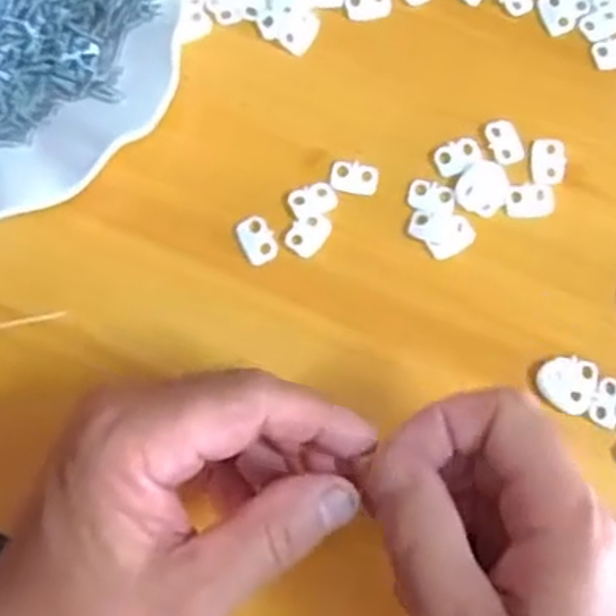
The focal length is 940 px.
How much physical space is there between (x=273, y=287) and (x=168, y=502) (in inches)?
4.68

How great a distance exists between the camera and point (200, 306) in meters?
0.382

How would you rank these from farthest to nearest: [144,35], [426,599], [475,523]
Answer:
[144,35] → [475,523] → [426,599]

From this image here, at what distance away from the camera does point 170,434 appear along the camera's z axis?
283mm

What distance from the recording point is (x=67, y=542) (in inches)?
10.92

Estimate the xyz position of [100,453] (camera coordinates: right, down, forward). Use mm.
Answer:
(-60, 42, 279)

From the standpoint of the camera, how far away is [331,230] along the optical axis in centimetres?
37.9

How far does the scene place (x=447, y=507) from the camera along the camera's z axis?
289 mm

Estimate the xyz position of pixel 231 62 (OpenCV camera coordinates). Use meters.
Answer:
(-0.033, -0.105, 0.397)

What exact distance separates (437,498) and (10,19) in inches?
9.93

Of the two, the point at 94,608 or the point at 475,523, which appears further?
the point at 475,523

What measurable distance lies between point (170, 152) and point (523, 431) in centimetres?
19.5

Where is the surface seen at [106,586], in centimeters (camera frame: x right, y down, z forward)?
(-5.7, 7.9, 27.6)

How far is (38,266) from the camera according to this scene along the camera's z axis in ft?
1.263

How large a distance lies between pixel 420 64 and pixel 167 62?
4.26 inches

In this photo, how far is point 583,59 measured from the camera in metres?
0.397

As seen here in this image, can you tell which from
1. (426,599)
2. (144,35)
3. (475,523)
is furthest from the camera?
(144,35)

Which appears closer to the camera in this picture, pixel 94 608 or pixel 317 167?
pixel 94 608

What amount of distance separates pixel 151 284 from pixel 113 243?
24mm

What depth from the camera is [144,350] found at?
375 mm

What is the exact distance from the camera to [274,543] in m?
0.289

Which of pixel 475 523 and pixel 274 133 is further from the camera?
pixel 274 133

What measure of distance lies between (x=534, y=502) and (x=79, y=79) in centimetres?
23.8
